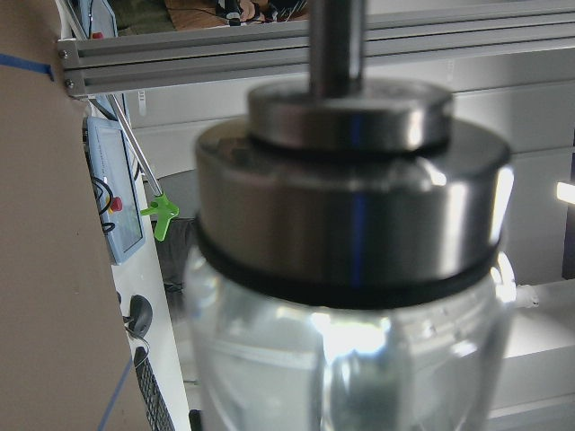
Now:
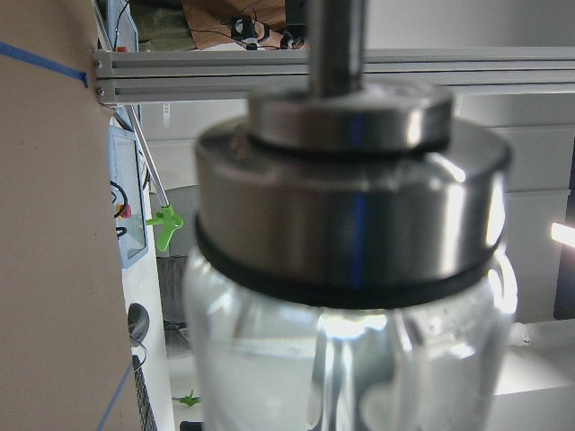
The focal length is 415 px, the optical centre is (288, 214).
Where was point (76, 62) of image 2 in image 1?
[38, 54]
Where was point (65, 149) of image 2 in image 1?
[33, 149]
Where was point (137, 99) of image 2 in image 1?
[110, 88]
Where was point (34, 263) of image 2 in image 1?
[7, 275]
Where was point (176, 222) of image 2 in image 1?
[171, 210]
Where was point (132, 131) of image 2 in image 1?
[117, 121]
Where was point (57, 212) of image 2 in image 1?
[29, 217]
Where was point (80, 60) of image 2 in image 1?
[42, 52]
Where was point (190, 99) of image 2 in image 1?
[166, 84]
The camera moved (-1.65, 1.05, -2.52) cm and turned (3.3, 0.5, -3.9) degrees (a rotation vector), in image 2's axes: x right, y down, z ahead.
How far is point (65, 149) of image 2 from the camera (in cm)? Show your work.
Same point in image 1: (33, 149)
Lens distortion: small
Corrected for the turn = (33, 149) rotated by (-3.3, -0.5, 3.9) degrees = (34, 156)
Disparity in x = 34 - 65 = -31 px
Pixels from centre = 34 - 288 = -254 px
Depth = (focal length × move right - pixels from centre × move ahead) / disparity = (415 × (-1.65) - (-254) × (-2.52)) / (-31) = (-684.75 - 640.08) / (-31) = -1324.83 / (-31) = 42.7 cm
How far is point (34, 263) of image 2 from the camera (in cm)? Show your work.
Same point in image 1: (7, 275)
Lens distortion: small
Corrected for the turn = (7, 275) rotated by (-3.3, -0.5, 3.9) degrees = (-5, 280)
Disparity in x = -5 - 34 = -39 px
Pixels from centre = -5 - 288 = -293 px
Depth = (focal length × move right - pixels from centre × move ahead) / disparity = (415 × (-1.65) - (-293) × (-2.52)) / (-39) = (-684.75 - 738.36) / (-39) = -1423.11 / (-39) = 36.5 cm
